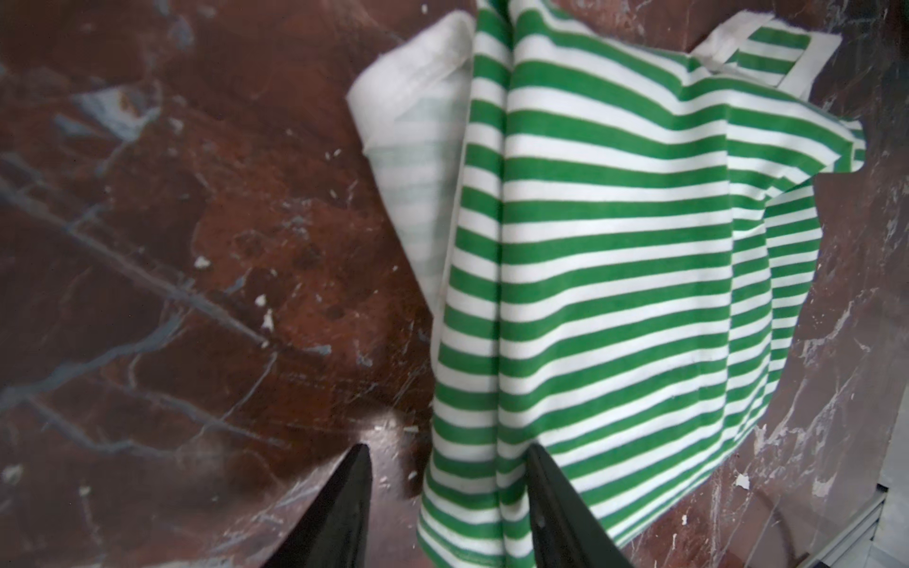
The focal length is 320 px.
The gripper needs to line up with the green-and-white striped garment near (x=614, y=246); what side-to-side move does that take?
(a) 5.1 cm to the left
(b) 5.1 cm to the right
b
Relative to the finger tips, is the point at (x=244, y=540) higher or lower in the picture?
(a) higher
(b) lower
b
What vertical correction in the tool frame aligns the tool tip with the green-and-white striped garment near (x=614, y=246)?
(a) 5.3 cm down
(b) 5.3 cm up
b
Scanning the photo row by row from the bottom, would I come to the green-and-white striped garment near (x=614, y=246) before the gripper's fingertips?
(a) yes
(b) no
b
